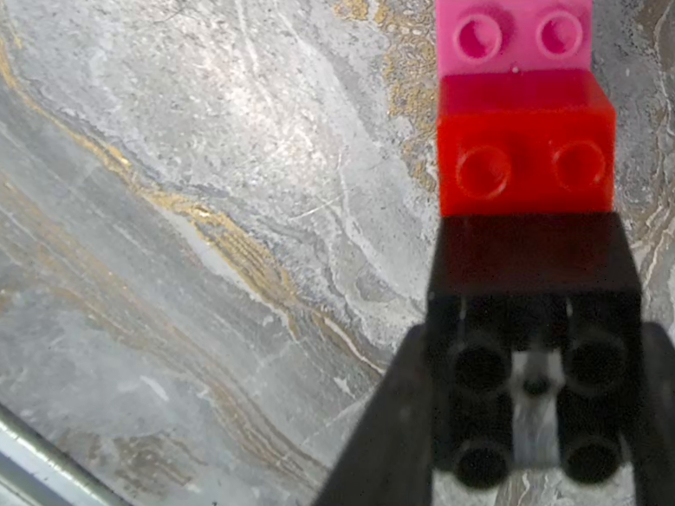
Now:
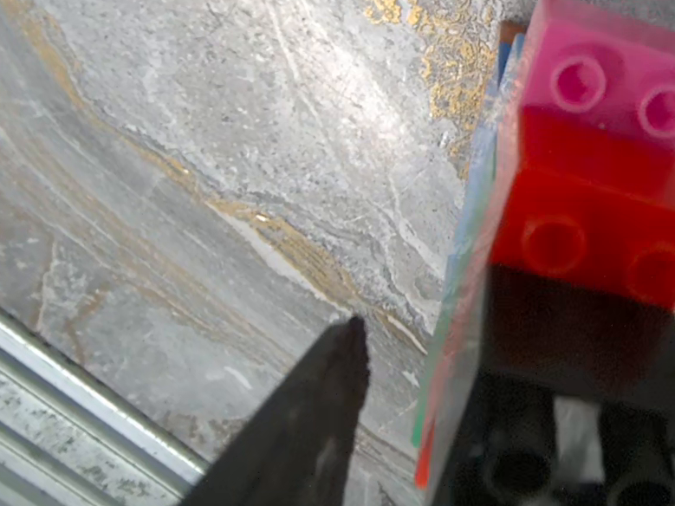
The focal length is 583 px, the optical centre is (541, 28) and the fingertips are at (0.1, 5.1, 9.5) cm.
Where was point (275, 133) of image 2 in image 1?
[227, 124]
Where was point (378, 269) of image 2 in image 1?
[319, 269]
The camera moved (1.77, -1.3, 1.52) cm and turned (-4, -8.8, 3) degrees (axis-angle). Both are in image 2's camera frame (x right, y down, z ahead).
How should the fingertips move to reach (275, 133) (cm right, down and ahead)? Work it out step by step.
In image 1: (227, 124)
Lens distortion: small
Corrected for the turn = (227, 124) rotated by (4, 8.8, -3) degrees = (341, 90)
Shift in x = 341 - 275 = 66 px
Pixels from centre = 341 - 541 = -200 px
Depth = (focal length * move right - pixels from centre * move ahead) / shift = (583 * 1.77 - (-200) * 1.52) / 66 = (1031.91 - (-304)) / 66 = 1335.91 / 66 = 20.2 cm
Right of the camera: about -9.2 cm
Down from the camera: about 3.4 cm
From the fingertips = (right, down, depth) - fingertips = (-9.2, 3.4, 20.2) - (0.1, 5.1, 9.5) = (-9.3, -1.7, 10.7) cm
Would closing now pinch that exact spot? no
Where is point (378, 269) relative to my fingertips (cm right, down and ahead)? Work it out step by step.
In image 1: (319, 269)
Lens distortion: small
Corrected for the turn = (319, 269) rotated by (4, 8.8, -3) degrees = (432, 222)
Shift in x = 432 - 378 = 54 px
Pixels from centre = 432 - 541 = -109 px
Depth = (focal length * move right - pixels from centre * move ahead) / shift = (583 * 1.77 - (-109) * 1.52) / 54 = (1031.91 - (-165.68)) / 54 = 1197.59 / 54 = 22.2 cm
Right of the camera: about -6.2 cm
Down from the camera: about 8.6 cm
From the fingertips = (right, down, depth) - fingertips = (-6.2, 8.6, 22.2) - (0.1, 5.1, 9.5) = (-6.3, 3.5, 12.7) cm
Would closing now pinch that exact spot? no
